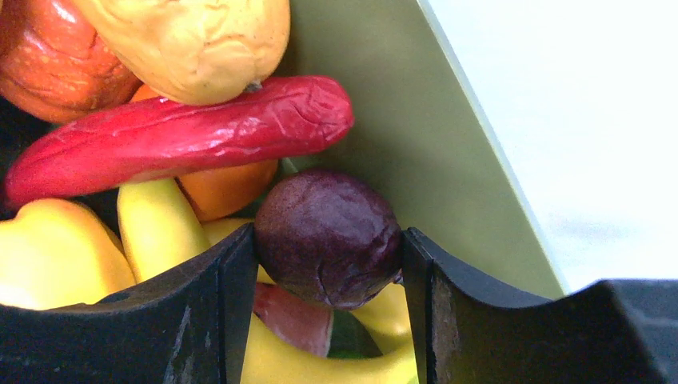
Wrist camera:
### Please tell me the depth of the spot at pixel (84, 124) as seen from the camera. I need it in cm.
11.8 centimeters

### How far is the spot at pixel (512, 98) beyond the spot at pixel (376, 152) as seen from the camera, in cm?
8.8 centimeters

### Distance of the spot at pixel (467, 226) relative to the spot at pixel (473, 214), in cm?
0.9 centimeters

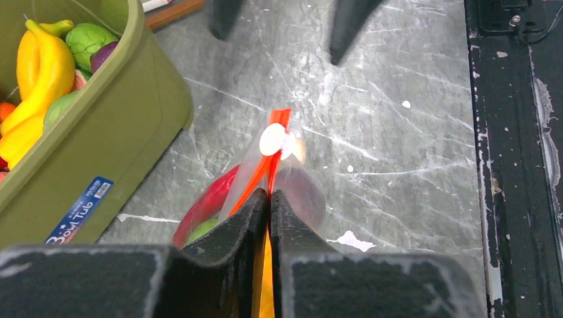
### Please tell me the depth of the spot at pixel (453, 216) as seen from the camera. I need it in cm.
31.6 centimeters

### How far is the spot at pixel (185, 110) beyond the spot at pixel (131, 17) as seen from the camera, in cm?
12.4 centimeters

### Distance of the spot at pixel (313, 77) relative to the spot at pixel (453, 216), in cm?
23.7 centimeters

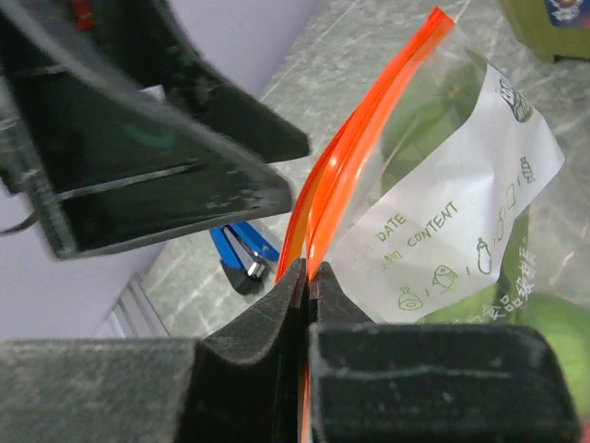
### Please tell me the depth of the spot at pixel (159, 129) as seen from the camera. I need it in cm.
14.2 centimeters

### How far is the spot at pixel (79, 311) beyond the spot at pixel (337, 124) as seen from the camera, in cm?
15.5 centimeters

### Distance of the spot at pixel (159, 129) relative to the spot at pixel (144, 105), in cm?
1.0 centimeters

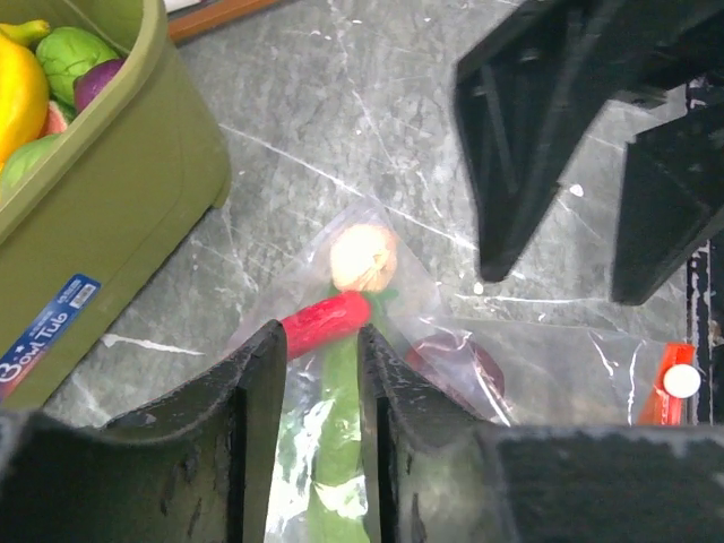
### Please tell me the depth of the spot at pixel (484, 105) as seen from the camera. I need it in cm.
19.1 centimeters

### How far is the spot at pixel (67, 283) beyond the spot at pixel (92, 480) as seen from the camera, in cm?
26.5 centimeters

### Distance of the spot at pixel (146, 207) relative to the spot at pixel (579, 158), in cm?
32.2 centimeters

